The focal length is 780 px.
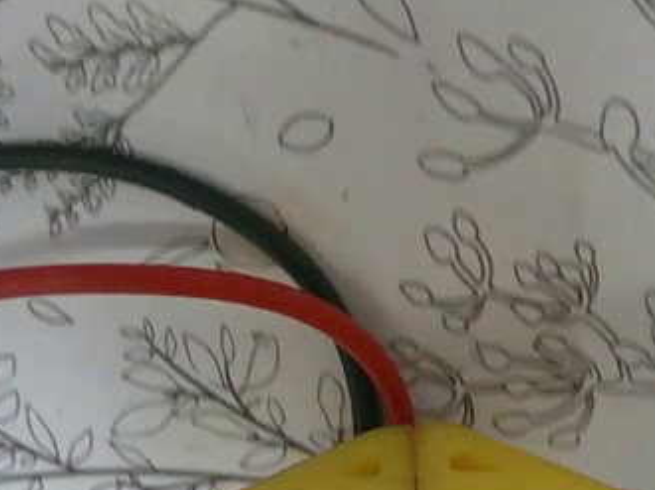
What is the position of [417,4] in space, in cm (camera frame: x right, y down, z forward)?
(1.0, -2.6, 8.1)

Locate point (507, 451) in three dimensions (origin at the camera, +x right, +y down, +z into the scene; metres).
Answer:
(0.019, 0.022, 0.083)

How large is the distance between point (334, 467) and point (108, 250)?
37mm

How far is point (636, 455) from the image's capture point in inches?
3.71

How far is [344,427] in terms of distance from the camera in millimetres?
99

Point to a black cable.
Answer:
(64, 165)

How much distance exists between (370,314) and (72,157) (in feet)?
0.128

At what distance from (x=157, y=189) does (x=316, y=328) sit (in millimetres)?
24

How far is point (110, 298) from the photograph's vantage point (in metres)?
0.098

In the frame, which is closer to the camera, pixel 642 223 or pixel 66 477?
pixel 642 223

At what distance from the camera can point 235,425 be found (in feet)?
0.332

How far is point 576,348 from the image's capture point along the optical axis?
91 mm

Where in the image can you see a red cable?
(104, 282)

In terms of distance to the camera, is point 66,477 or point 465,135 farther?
point 66,477

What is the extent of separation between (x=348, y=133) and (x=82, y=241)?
0.035 m

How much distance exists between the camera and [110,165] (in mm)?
92

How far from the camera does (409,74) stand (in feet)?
0.274

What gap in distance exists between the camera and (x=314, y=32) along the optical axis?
0.084 metres
